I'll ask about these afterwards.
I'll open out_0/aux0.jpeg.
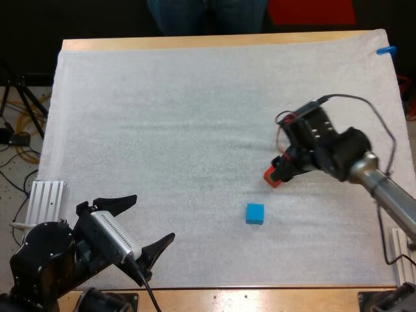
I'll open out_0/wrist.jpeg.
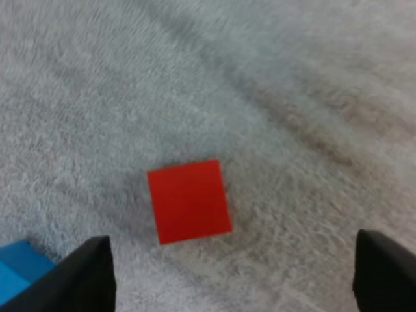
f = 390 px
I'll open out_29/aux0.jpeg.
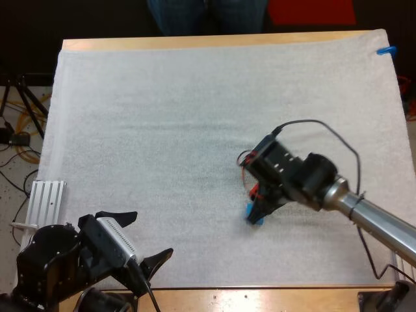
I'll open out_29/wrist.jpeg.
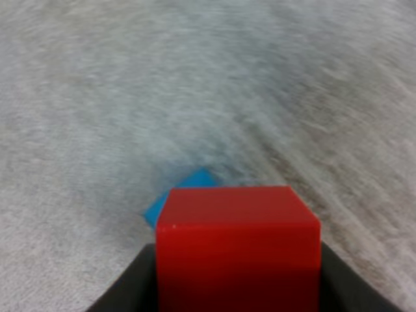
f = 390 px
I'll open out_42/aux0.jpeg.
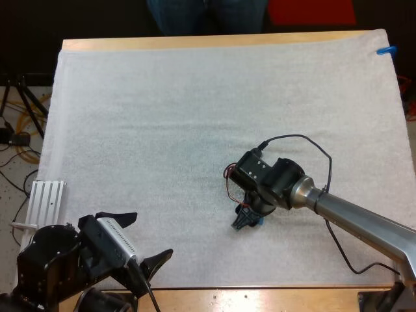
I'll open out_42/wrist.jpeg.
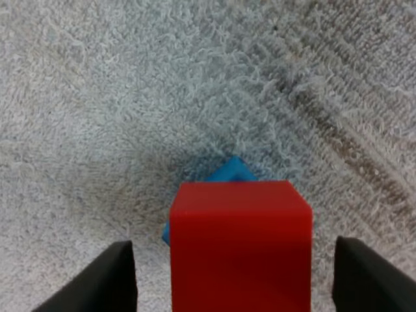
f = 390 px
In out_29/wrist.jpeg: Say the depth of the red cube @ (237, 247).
9.2 cm
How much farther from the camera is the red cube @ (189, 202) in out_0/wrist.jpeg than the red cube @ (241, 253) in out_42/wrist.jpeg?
11.2 cm
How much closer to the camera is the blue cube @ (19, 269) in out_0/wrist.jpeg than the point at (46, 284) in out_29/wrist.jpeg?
3.6 cm
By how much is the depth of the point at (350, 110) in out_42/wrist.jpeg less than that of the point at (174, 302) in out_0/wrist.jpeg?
6.8 cm
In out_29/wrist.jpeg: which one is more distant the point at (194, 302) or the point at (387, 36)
The point at (387, 36)
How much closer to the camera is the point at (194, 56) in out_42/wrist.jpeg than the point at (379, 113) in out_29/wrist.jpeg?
6.8 cm
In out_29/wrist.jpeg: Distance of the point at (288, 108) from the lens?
23.5 cm
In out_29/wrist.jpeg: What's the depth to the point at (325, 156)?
23.7 cm
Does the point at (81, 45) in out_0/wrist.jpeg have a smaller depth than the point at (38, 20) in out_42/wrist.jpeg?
No
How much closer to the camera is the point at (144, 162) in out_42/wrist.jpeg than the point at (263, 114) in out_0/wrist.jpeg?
6.7 cm
